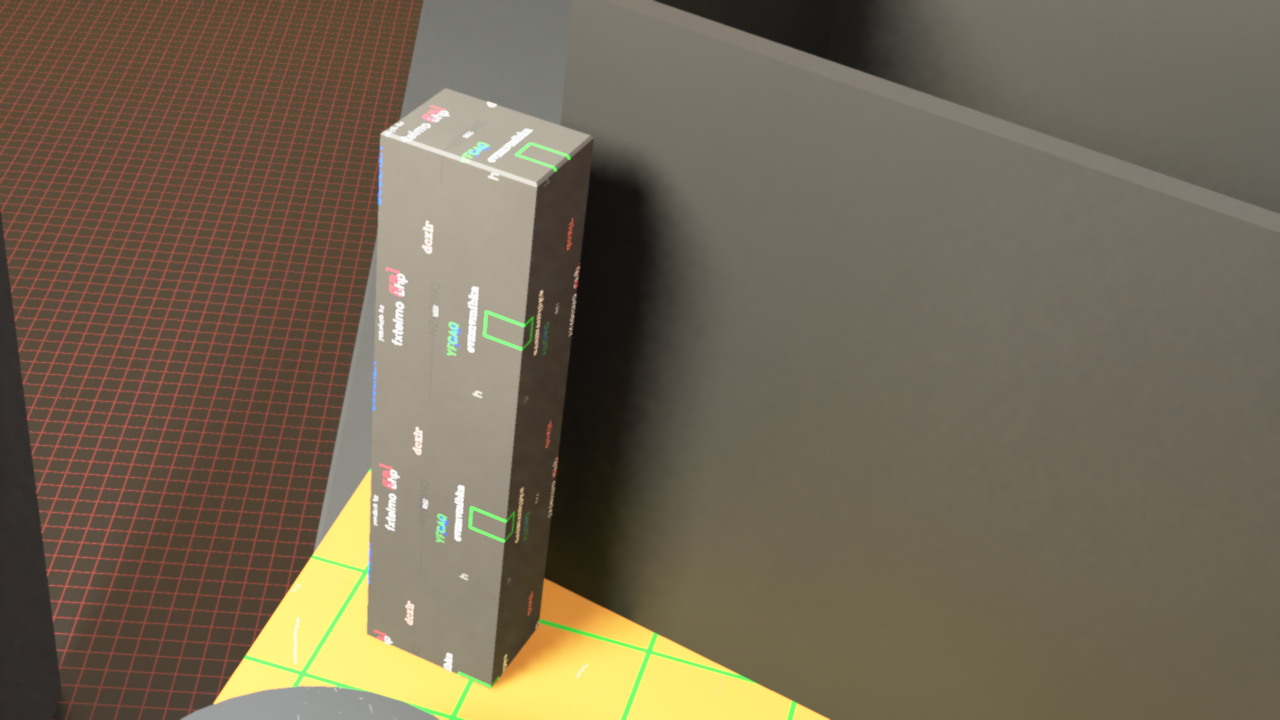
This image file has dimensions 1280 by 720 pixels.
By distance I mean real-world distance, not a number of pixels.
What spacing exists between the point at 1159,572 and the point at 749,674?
154 millimetres

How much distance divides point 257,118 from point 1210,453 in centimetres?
241.9

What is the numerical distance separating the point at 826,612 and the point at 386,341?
16.5 cm

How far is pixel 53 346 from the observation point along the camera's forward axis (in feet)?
6.949

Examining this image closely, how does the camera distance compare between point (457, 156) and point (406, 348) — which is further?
point (406, 348)

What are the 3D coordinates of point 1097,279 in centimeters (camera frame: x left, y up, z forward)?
(-11.8, 2.1, 42.0)

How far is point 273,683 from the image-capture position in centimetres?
52.7

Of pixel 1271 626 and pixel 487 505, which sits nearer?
pixel 1271 626

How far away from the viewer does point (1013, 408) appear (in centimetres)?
45.0

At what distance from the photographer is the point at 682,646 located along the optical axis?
0.562 meters

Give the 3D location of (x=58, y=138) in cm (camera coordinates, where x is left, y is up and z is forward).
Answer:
(91.0, 34.7, 255.0)

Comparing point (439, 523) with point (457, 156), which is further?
point (439, 523)

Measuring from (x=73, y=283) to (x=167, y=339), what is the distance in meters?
0.188

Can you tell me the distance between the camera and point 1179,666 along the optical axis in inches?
18.21

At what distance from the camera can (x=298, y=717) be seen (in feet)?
1.493

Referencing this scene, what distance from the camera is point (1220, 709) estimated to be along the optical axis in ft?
1.517

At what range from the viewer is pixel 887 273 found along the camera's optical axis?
17.74 inches
